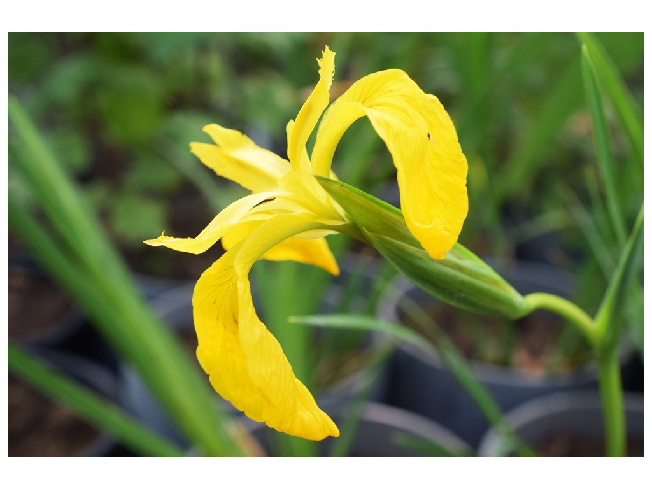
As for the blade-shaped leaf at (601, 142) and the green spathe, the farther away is the blade-shaped leaf.
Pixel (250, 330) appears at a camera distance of 207 mm.
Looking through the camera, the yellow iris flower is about 231 mm away.
